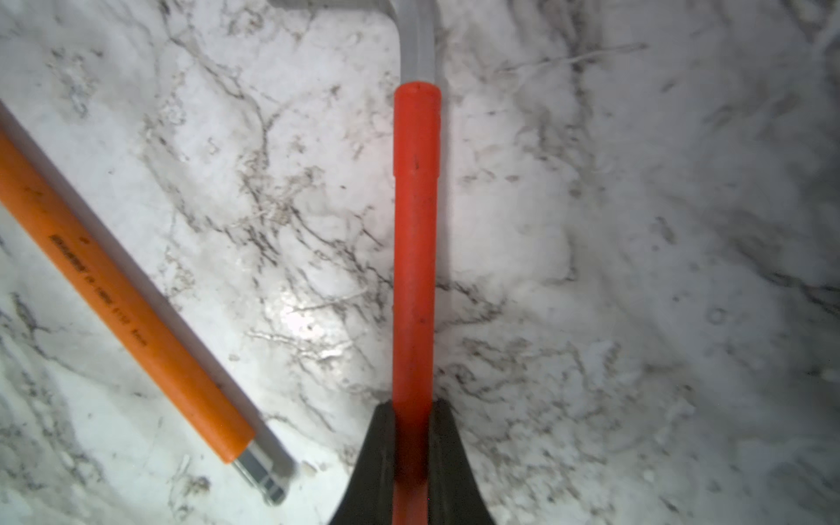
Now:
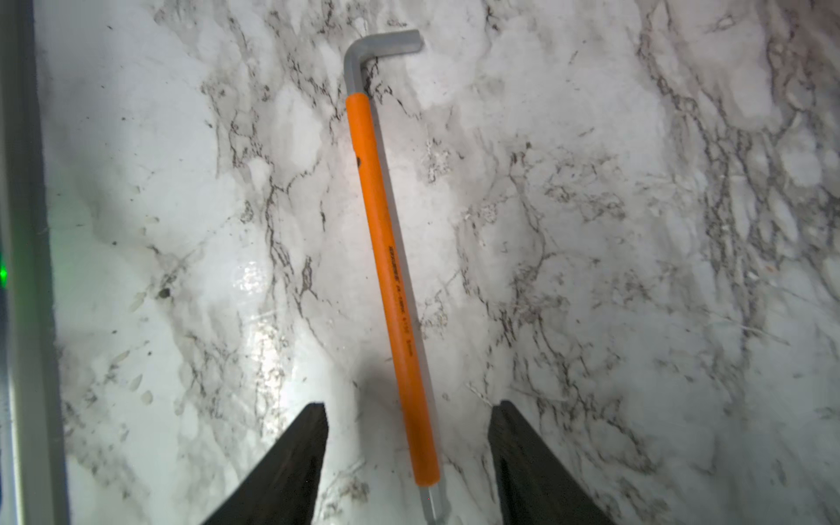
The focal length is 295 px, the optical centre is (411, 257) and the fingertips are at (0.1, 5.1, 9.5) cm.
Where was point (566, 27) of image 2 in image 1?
out of view
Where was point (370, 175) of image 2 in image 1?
out of view
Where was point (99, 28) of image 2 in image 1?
out of view
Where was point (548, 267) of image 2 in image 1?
[277, 137]
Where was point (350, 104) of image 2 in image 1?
out of view
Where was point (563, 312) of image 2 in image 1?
[320, 186]
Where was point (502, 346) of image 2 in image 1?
[267, 269]
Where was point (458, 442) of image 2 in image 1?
[269, 394]
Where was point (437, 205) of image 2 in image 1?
[107, 142]
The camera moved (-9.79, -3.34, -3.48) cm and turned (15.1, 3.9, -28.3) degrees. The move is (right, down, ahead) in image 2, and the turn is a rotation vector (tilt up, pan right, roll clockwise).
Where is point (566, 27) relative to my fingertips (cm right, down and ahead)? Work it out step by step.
Same point in image 1: out of view, so can't triangulate
Estimated depth ~ 15.9 cm
Right of the camera ~ 8.4 cm
Down from the camera ~ -11.6 cm
Offset = (right, down, depth) - fingertips = (8.4, -11.6, 15.9) - (0.1, 5.1, 9.5) = (8.3, -16.7, 6.4) cm
Between the fingers? no
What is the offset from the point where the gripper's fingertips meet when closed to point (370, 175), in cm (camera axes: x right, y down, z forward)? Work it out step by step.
Same point in image 1: out of view, so can't triangulate
Estimated depth ~ 13.1 cm
Right of the camera ~ -1.8 cm
Down from the camera ~ -3.4 cm
Offset = (right, down, depth) - fingertips = (-1.8, -3.4, 13.1) - (0.1, 5.1, 9.5) = (-1.9, -8.5, 3.6) cm
Between the fingers? no
